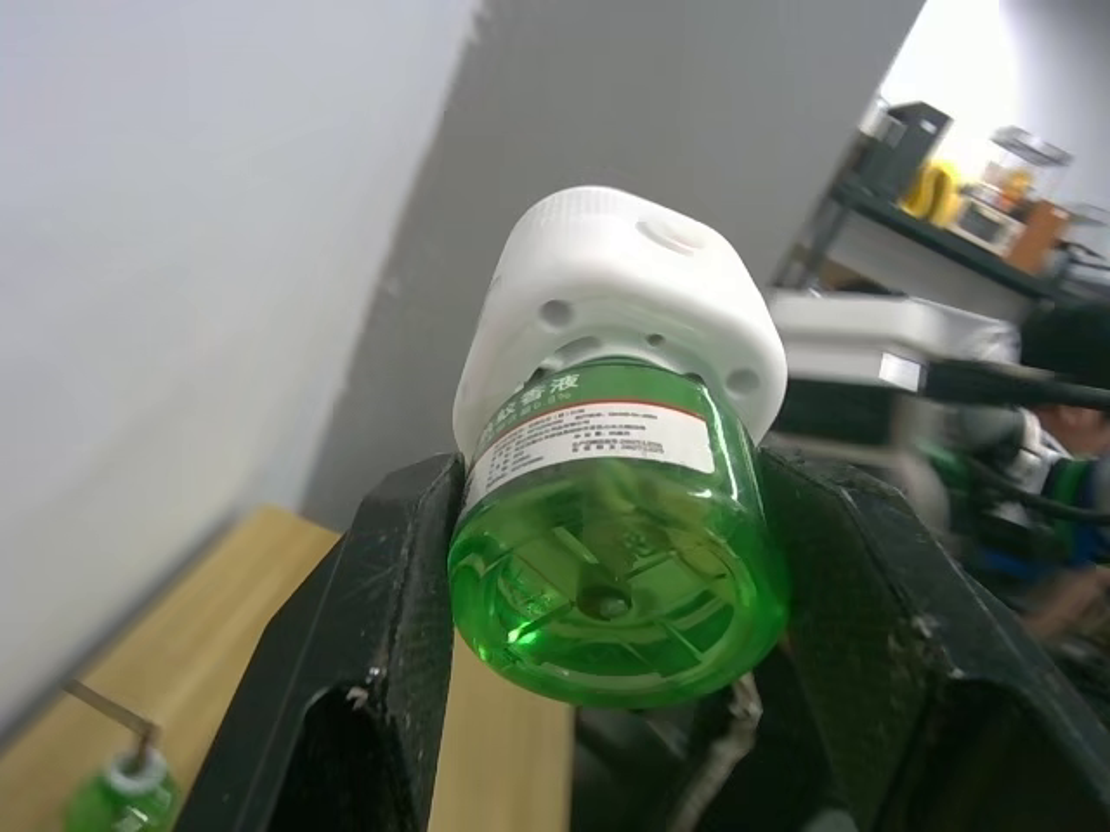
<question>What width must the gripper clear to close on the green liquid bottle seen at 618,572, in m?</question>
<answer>Approx. 0.039m</answer>
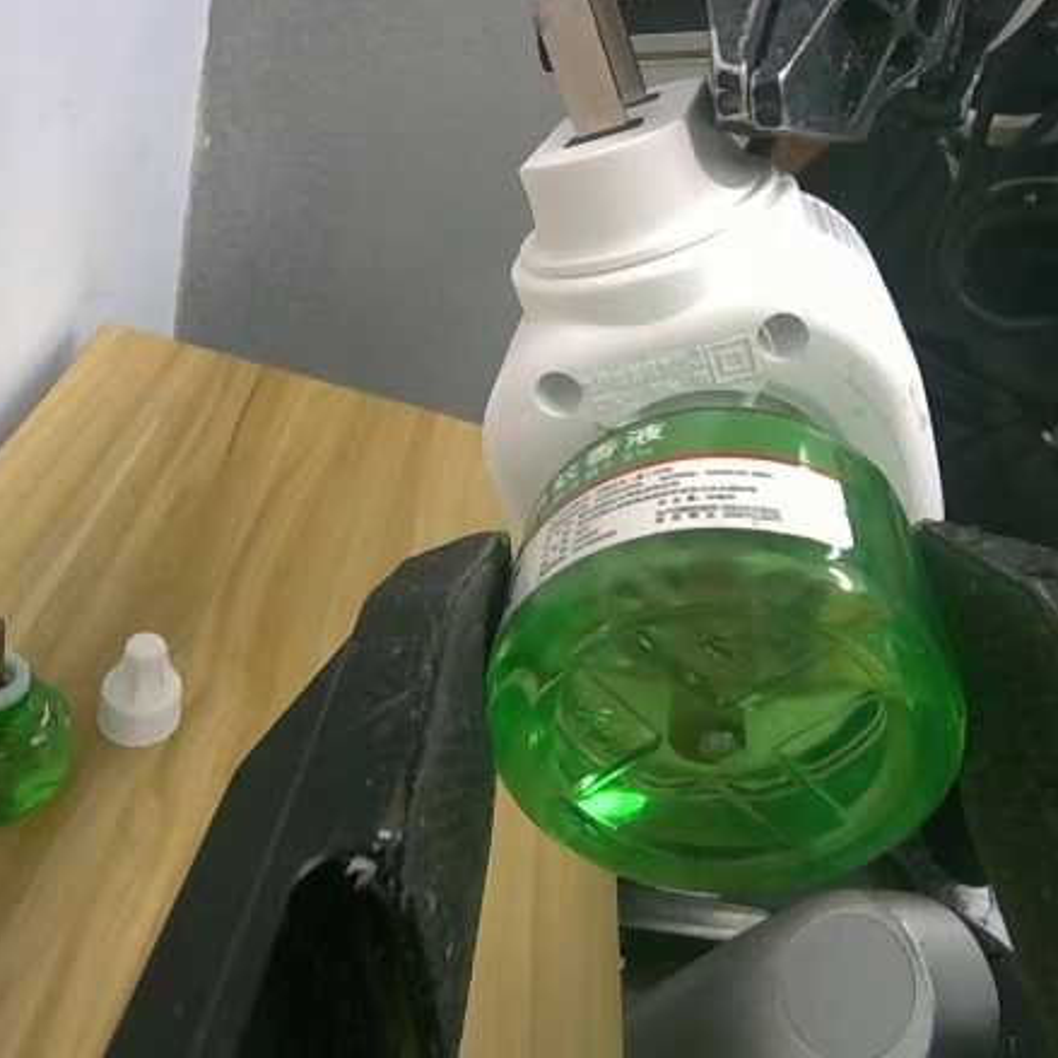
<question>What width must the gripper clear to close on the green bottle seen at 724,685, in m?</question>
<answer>Approx. 0.038m</answer>
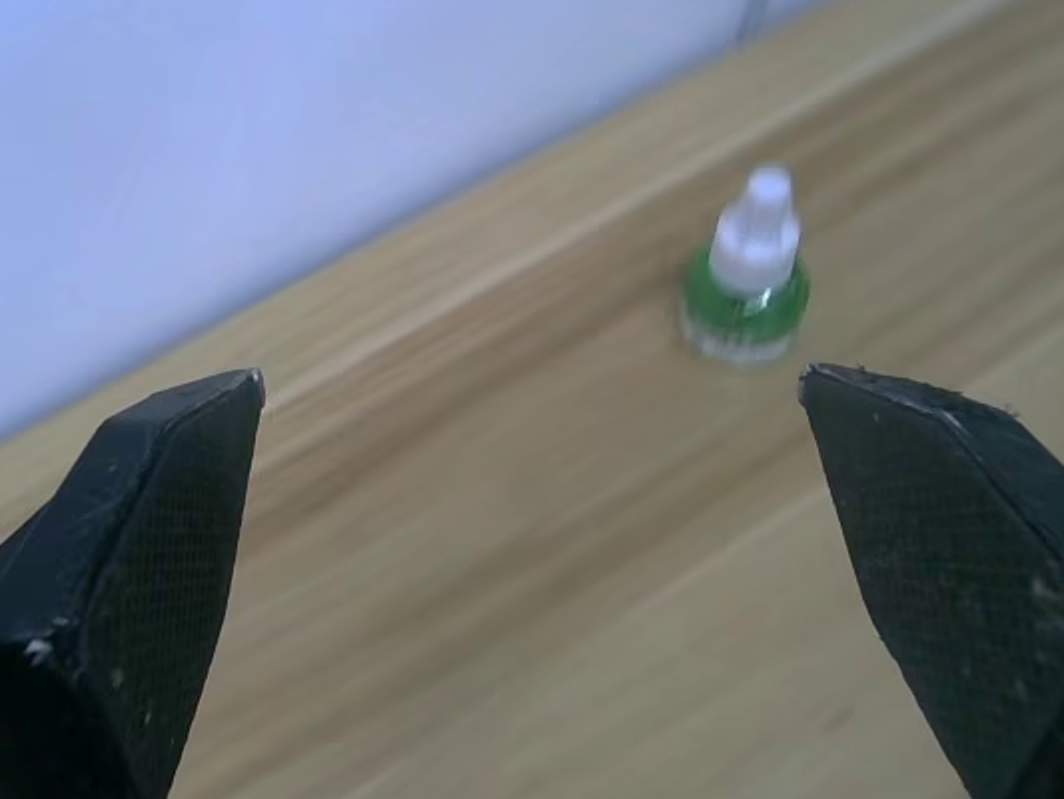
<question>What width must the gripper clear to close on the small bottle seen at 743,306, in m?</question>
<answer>Approx. 0.039m</answer>
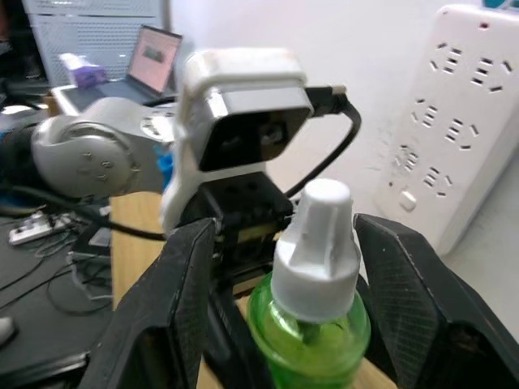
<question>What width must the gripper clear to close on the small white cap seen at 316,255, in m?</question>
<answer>Approx. 0.023m</answer>
